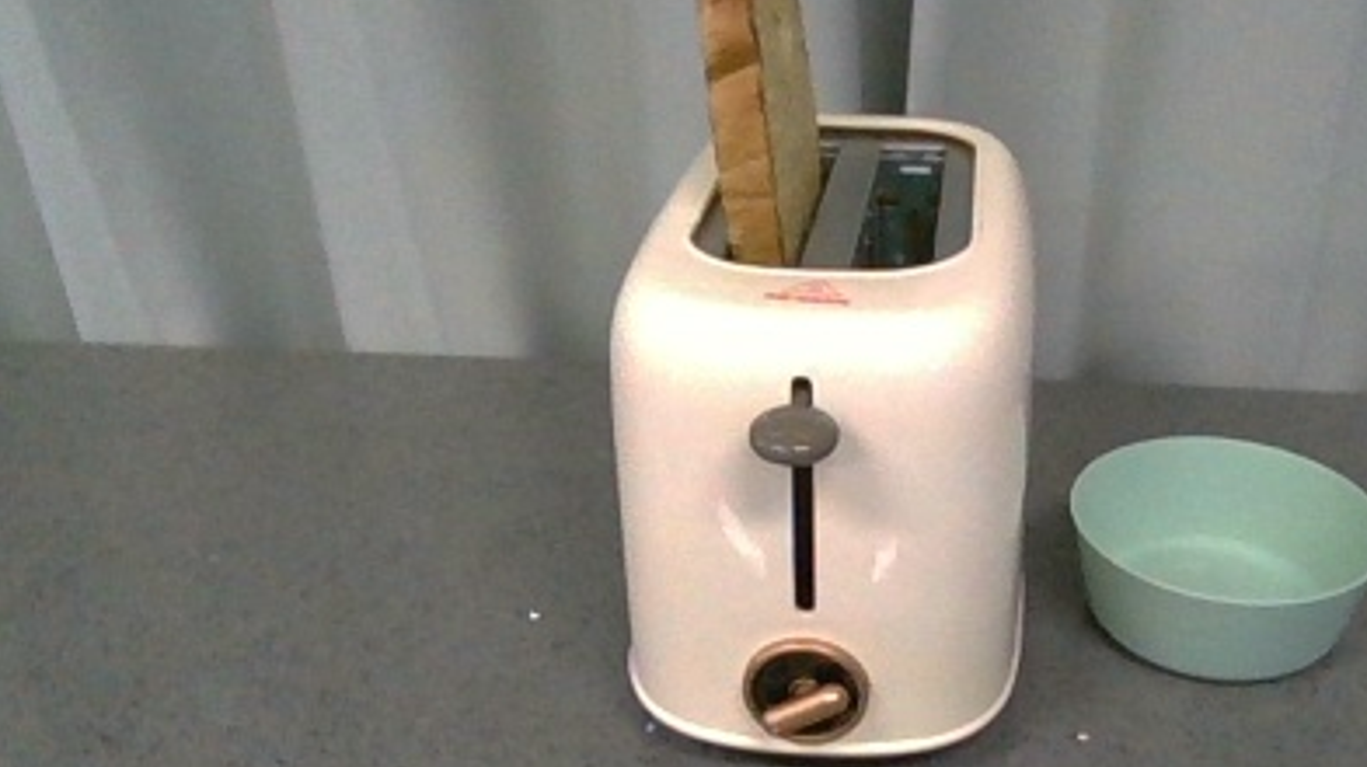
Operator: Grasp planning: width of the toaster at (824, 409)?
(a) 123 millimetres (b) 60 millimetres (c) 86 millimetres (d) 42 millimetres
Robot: a
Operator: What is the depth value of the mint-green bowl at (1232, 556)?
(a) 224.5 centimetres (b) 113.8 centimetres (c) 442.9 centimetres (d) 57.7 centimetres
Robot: d
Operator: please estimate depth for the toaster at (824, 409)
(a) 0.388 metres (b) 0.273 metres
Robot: a
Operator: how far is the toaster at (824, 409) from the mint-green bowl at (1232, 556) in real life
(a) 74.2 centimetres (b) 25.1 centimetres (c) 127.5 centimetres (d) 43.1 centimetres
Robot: b
